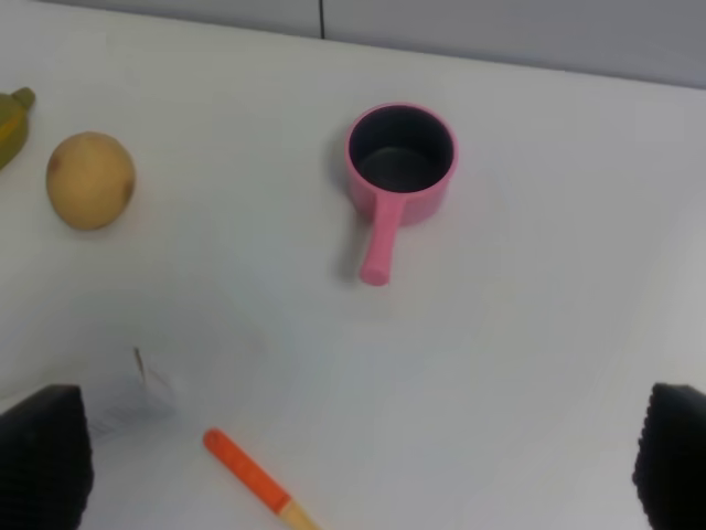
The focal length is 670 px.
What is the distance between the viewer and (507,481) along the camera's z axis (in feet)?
1.516

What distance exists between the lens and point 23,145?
0.578m

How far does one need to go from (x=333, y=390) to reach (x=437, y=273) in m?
0.126

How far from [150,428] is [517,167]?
0.363 meters

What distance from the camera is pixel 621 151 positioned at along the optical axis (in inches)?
23.35

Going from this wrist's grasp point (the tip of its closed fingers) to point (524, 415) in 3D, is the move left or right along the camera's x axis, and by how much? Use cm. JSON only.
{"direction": "right", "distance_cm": 11.8}

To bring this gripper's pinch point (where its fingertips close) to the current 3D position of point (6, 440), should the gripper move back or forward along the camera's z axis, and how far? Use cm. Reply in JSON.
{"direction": "back", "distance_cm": 2.6}

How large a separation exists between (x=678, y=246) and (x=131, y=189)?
17.41 inches

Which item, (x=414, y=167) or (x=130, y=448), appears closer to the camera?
(x=130, y=448)

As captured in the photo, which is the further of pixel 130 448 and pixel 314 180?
pixel 314 180

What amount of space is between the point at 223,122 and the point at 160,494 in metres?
0.315

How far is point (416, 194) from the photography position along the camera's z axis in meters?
0.494

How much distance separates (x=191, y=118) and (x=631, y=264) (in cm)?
39.2

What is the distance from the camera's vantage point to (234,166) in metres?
0.577

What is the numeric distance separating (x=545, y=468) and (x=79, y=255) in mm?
384

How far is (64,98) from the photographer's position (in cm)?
60.2

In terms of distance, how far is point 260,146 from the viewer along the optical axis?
1.927 feet

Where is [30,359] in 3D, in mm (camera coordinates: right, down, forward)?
(-237, 68, 495)

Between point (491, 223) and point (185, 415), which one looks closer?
point (185, 415)

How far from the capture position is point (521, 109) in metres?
0.612

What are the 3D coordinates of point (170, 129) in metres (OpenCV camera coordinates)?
(-0.162, -0.119, 0.592)

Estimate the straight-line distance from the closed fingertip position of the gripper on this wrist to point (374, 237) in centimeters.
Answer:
35.8

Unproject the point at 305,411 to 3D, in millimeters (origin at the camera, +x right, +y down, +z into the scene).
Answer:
(-36, 104, 481)

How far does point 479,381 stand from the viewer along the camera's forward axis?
49.4 cm

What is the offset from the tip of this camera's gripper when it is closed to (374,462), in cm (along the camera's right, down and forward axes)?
(1.1, 10.6, 34.6)
